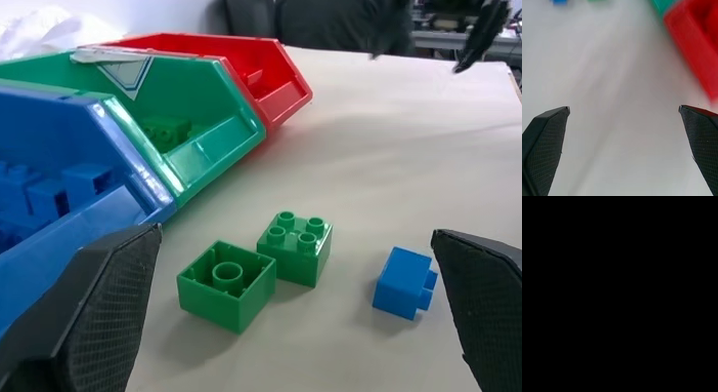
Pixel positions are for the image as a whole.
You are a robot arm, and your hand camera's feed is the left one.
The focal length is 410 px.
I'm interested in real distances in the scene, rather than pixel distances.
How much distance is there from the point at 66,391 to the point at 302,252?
146 millimetres

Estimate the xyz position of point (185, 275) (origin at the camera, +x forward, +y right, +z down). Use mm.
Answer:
(175, -33, 35)

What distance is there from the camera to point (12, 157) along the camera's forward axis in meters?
0.232

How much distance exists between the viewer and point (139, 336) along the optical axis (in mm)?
86

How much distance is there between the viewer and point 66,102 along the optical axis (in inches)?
7.91

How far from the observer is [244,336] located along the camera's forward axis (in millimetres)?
170

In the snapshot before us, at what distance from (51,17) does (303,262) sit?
0.701 meters

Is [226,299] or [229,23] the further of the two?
[229,23]

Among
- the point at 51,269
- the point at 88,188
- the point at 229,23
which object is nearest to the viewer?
the point at 51,269

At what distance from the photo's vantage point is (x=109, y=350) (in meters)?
0.069

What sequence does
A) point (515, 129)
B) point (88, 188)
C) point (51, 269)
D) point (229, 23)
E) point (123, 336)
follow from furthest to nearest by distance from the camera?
point (229, 23), point (515, 129), point (88, 188), point (51, 269), point (123, 336)

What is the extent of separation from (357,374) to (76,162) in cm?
17.1

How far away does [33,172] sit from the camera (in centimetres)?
22.7

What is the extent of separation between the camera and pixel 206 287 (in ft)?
0.552

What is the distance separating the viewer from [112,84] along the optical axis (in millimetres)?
348

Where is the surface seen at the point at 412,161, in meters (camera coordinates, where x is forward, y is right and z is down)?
(0.325, 0.123, -0.028)

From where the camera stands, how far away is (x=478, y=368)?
0.078 metres

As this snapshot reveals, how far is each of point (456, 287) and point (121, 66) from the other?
1.071ft

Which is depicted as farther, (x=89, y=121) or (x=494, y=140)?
(x=494, y=140)

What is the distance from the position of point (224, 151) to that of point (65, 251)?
13.3 centimetres

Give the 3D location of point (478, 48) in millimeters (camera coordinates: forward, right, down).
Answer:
(355, 192, -130)

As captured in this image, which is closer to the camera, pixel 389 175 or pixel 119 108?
pixel 119 108

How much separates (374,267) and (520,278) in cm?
14.4
